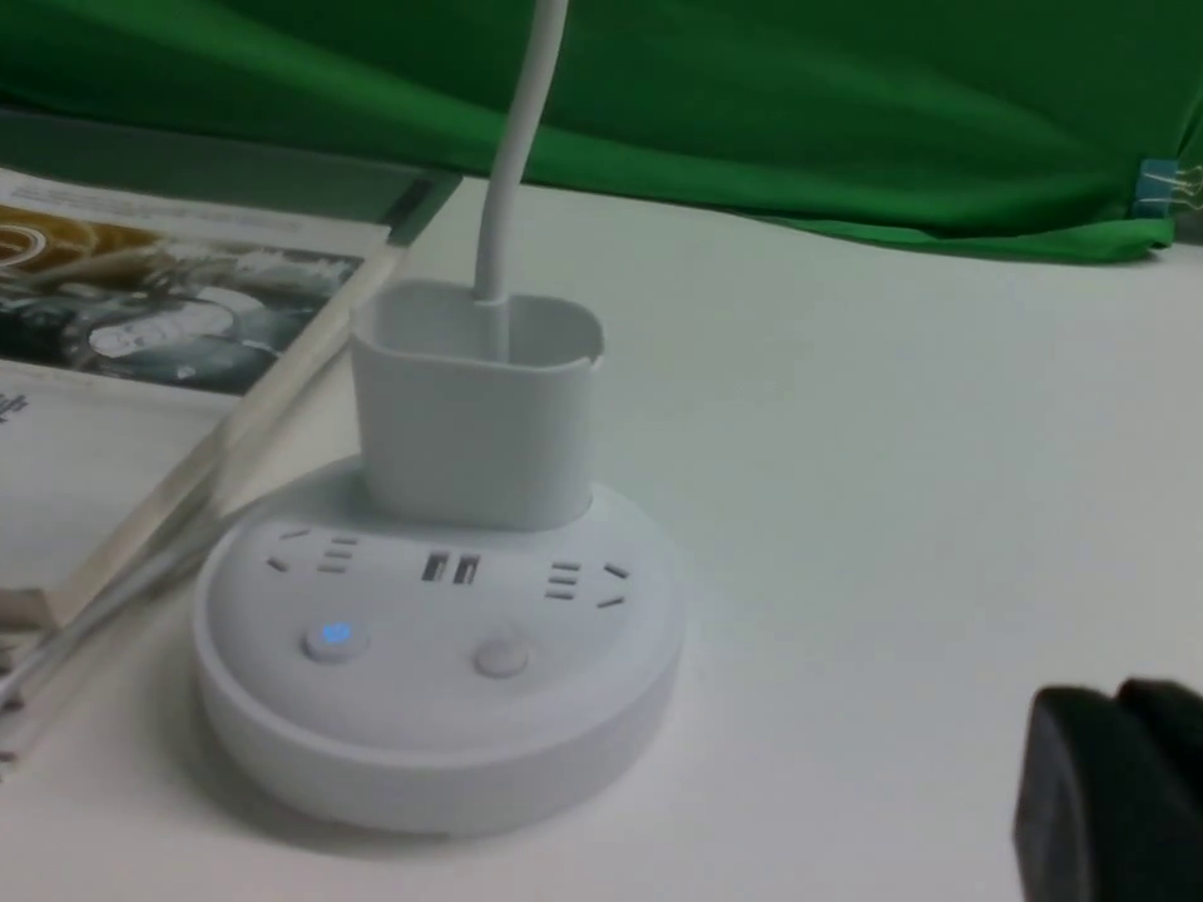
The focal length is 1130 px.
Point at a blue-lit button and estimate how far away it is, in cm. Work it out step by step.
Location: (337, 637)
Opposite edges: (303, 641), (367, 641)
Span in pixels = 367 - 303 = 64 px
Actual span: about 1.6 cm
Distance = focal length * actual span / span in pixels = 1130 * 1.6 / 64 = 28.2 cm
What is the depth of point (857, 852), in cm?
29.2
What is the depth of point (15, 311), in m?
0.393
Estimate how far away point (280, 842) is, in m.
0.273
